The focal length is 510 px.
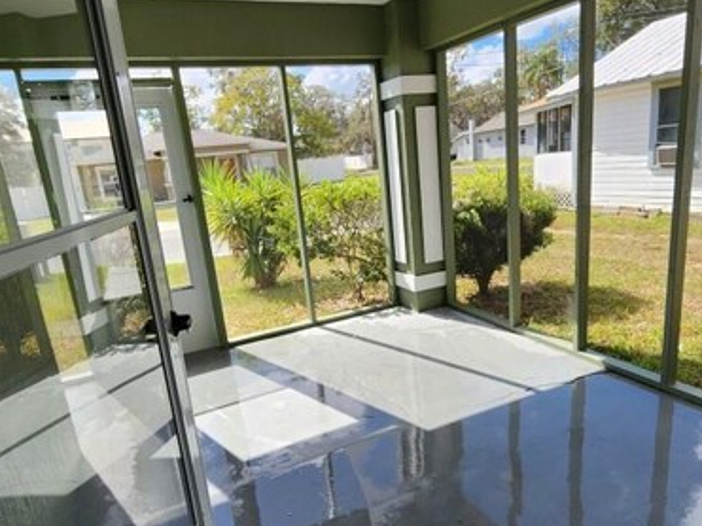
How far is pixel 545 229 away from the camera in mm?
3831

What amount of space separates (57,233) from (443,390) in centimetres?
280

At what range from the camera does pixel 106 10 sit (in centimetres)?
113

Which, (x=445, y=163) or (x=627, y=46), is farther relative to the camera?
(x=445, y=163)

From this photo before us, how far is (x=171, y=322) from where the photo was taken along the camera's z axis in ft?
4.06

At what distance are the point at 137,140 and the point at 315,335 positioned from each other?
3.45 meters

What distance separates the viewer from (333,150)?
15.2 ft

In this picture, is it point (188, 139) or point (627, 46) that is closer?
point (627, 46)

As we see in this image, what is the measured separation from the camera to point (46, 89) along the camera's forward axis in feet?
3.45

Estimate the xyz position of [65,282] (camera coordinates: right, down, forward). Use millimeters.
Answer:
(-528, 40, 944)

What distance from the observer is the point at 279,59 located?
4.22 meters

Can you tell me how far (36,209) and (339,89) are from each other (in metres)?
4.04

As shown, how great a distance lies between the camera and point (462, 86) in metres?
4.32

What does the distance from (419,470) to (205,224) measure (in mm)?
2742

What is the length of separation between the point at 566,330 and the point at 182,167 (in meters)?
3.24

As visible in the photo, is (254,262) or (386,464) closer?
(386,464)

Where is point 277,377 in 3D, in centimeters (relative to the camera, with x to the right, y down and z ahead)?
(-54, 85, 369)

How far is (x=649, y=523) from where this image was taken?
6.40ft

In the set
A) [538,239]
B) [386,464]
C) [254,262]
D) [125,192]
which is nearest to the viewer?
[125,192]

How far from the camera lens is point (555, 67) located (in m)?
3.45

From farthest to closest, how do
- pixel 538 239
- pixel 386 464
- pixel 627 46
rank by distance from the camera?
pixel 538 239, pixel 627 46, pixel 386 464

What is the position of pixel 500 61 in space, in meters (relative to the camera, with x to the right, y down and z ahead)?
(1.10, -1.47, 3.85)

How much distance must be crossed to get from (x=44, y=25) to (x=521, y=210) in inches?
138
